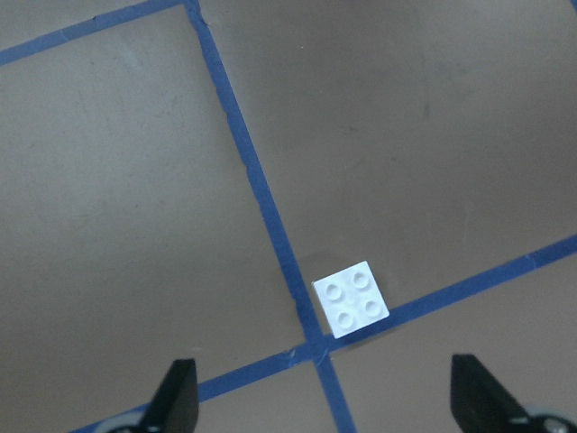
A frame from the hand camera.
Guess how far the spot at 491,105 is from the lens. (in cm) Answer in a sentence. The estimated depth of the spot at 491,105 from the camera is 26.4 centimeters.
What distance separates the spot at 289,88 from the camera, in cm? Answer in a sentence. The camera sees the spot at 289,88 at a depth of 26.5 centimeters.
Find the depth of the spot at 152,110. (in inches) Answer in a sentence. The spot at 152,110 has a depth from the camera of 10.3 inches.
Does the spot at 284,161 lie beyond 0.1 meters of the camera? Yes.
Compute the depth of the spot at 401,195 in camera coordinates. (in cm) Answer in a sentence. The range from the camera to the spot at 401,195 is 25.5 centimeters.
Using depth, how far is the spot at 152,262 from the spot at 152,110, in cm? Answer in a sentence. The real-world distance between the spot at 152,262 and the spot at 152,110 is approximately 9.4 centimeters.
